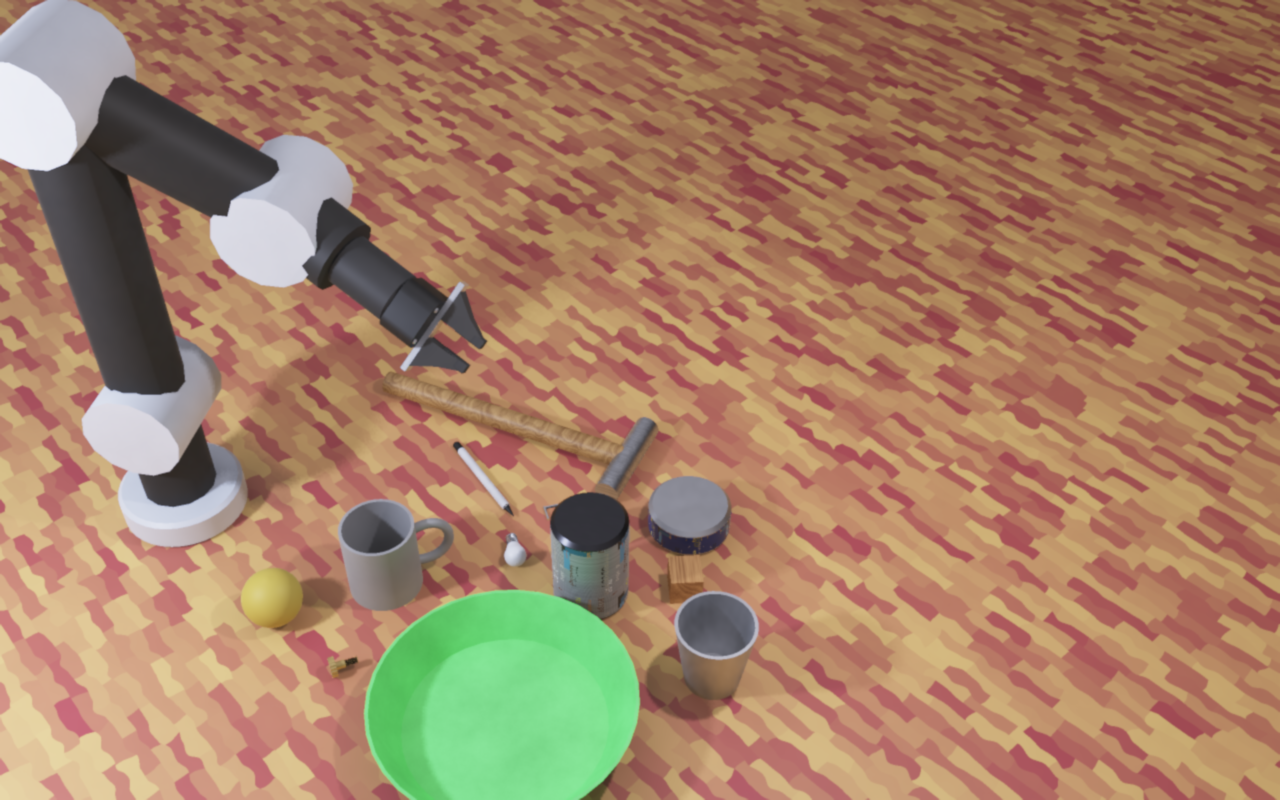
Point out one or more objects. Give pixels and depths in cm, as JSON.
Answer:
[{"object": "hammer", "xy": [537, 429], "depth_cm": 140.6}, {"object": "block", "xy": [684, 577], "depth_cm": 124.6}]

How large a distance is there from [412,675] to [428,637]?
3.7cm

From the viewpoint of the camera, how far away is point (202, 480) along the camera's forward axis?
4.265ft

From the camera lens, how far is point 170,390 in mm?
1211

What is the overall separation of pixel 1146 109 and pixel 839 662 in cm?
118.0

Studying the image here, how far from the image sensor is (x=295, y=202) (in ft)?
3.609

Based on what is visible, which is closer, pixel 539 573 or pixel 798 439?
pixel 539 573

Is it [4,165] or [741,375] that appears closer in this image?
[741,375]

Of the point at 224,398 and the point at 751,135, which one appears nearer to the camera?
the point at 224,398

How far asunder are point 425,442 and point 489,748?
15.72 inches

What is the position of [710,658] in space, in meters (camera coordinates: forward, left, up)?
(1.121, -0.061, -0.225)

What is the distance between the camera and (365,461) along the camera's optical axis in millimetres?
1398

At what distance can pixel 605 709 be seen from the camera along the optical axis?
3.834ft

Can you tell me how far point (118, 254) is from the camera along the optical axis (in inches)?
43.11

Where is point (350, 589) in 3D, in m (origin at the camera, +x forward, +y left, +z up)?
(1.261, 0.284, -0.186)

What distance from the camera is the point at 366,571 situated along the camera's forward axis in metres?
1.211

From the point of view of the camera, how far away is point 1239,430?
145.4cm

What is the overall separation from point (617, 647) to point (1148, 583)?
545mm
